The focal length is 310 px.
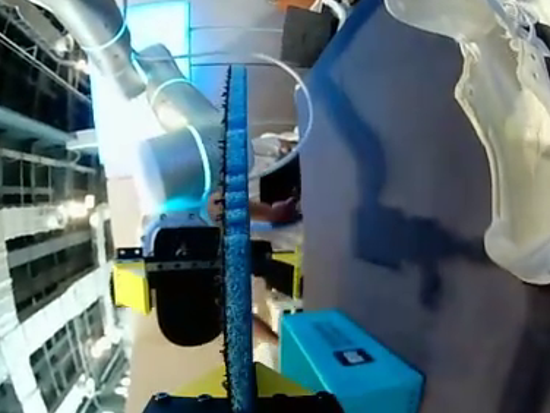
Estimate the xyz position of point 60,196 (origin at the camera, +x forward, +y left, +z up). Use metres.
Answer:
(5.291, 4.381, 0.325)

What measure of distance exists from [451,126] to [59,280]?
6610 millimetres

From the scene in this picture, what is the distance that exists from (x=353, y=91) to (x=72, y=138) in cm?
621.7

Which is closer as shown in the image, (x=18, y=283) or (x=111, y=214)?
(x=111, y=214)

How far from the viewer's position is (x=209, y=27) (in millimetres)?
1798

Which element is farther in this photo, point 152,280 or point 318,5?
point 318,5

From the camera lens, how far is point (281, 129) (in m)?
2.107

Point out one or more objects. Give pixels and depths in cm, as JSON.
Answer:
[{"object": "insole", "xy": [231, 311], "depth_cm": 7.8}]

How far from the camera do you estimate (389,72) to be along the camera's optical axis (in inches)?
17.62

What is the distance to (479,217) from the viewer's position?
0.286 meters

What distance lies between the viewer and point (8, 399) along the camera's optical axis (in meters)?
2.676

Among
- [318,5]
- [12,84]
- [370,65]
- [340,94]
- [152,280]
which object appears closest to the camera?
[152,280]

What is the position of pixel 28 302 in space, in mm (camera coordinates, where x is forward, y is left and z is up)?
(3893, 4232, -1533)

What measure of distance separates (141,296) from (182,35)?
1.897 metres

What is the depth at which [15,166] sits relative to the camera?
12.926 feet

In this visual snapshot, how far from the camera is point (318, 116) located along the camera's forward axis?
2.663 feet

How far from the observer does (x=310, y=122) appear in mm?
883

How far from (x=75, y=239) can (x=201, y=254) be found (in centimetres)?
671.8
